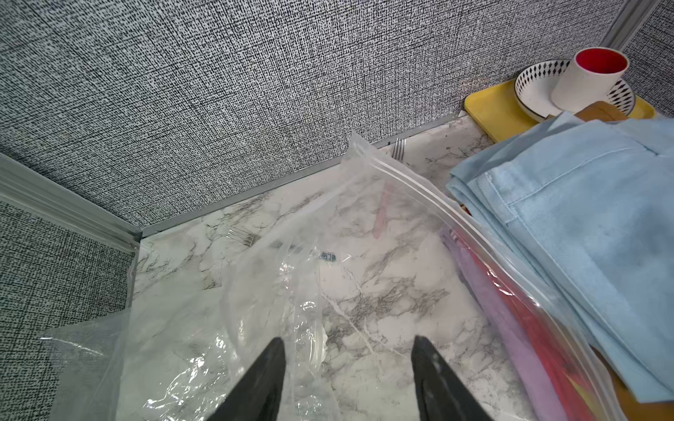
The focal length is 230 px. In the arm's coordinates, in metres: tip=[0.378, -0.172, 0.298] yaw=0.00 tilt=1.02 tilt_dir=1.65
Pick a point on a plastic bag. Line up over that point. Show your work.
Plastic bag: pixel (347, 310)
Where the gripper would land: (367, 361)
Error right in the picture ≈ -0.027 m
Error up in the picture ≈ 0.066 m
Picture right, in the arm's axes = (cos(yaw), sin(yaw)) = (cos(0.00), sin(0.00)) = (1.000, 0.000)
Picture up, in the arm's axes = (-sin(yaw), cos(yaw)) = (0.000, 1.000)
Move = error right × picture right + error up × picture up = -0.027 × (1.000, 0.000) + 0.066 × (0.000, 1.000) = (-0.027, 0.066) m
New position = tip + move = (0.378, -0.172) + (-0.027, 0.066) = (0.351, -0.106) m
Distance to move = √((-0.027)² + 0.066²) = 0.071 m
Already lined up (within 0.02 m)? 0.071 ≥ 0.02, so no
